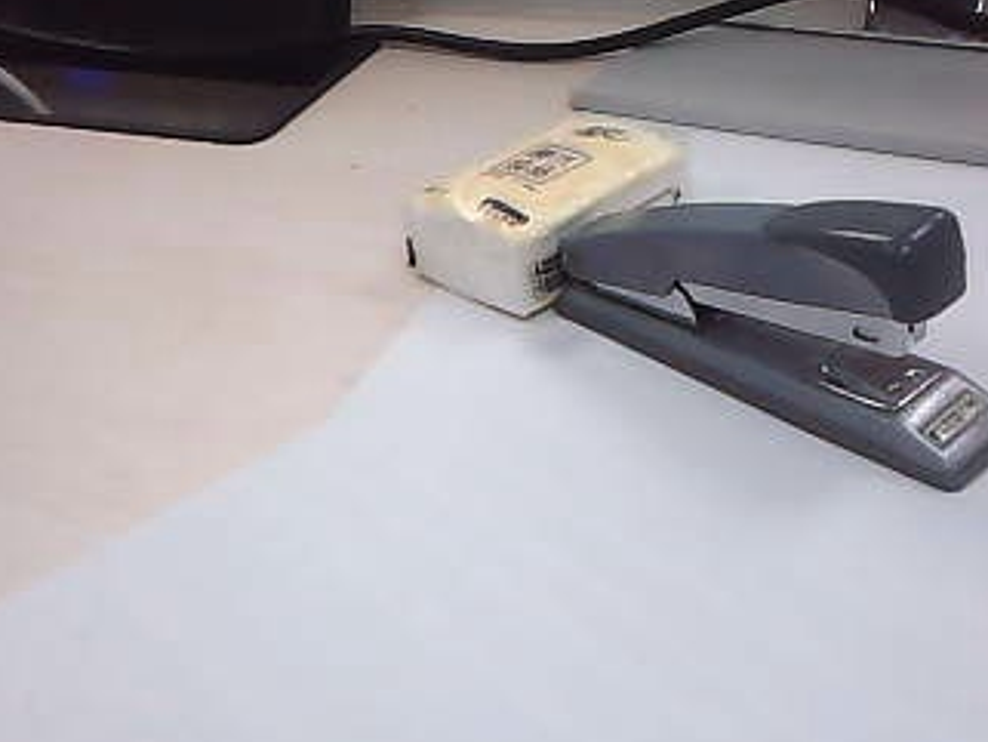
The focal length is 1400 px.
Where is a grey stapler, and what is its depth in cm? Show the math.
Position in the image: (792, 309)
Endpoints: (762, 407), (853, 202)
Span in the image = sqrt((853 - 762)^2 + (407 - 202)^2) = 224 px
Real span ≈ 5.8 cm
Depth = focal length * real span / span in the image = 1400 * 5.8 / 224 = 36.2 cm
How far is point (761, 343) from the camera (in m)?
0.375
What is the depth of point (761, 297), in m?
0.363
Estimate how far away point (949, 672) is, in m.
0.289
